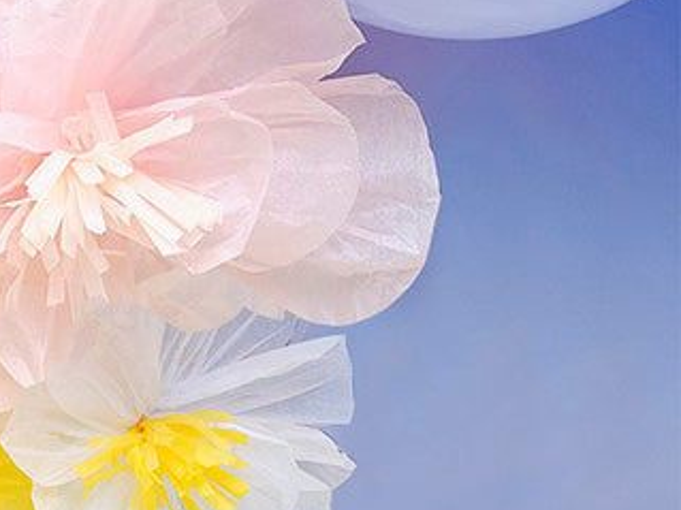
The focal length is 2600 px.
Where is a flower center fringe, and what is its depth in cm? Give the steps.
Position in the image: (107, 201)
Endpoints: (28, 257), (191, 126)
Size in pixels = √((191 − 28)² + (257 − 126)²) = 209 px
Real size ≈ 8.1 cm
Depth = focal length × real size ÷ size in pixels = 2600 × 8.1 ÷ 209 = 100.8 cm
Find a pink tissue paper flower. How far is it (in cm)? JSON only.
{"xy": [77, 107], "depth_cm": 103.3}
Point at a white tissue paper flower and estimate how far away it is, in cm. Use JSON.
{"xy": [180, 466], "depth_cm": 107.0}
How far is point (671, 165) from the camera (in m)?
1.128
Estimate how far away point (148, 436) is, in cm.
107.4
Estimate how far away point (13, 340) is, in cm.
104.6
